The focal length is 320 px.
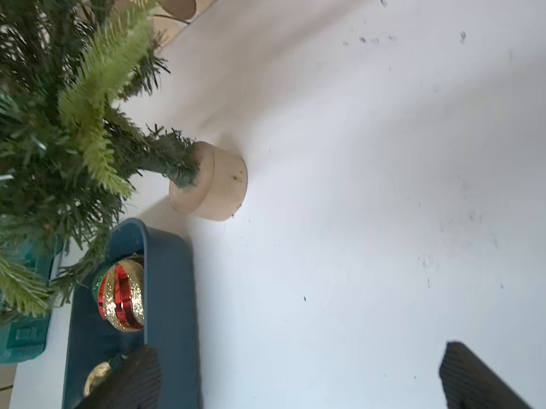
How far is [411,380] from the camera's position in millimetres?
222

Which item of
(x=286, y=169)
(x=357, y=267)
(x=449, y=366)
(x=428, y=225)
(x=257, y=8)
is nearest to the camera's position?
(x=449, y=366)

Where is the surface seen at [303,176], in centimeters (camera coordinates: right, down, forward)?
(3.2, -2.7, 31.5)

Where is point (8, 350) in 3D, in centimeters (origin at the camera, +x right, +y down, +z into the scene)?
(-45.2, 23.2, 59.1)

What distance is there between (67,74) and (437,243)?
0.916 ft

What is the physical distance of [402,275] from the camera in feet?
0.781

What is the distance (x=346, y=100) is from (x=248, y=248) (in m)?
0.175

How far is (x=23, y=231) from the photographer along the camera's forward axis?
0.584 feet

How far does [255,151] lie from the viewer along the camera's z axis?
366 mm

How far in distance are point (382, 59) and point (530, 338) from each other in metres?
0.233

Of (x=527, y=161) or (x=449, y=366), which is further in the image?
(x=527, y=161)

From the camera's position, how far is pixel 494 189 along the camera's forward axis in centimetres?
21.0

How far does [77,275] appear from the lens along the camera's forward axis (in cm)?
25.0

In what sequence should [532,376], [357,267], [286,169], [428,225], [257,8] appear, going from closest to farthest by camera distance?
[532,376]
[428,225]
[357,267]
[286,169]
[257,8]

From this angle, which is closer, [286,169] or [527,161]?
[527,161]

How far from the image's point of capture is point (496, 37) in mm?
227

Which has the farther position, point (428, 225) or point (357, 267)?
point (357, 267)

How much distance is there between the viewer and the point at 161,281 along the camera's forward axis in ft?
1.145

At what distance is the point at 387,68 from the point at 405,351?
0.223m

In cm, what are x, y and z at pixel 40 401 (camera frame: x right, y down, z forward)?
(-38.9, 30.8, 58.2)

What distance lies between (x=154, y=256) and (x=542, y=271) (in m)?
0.336

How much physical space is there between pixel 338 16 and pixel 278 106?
0.111 meters

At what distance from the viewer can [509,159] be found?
0.207 meters
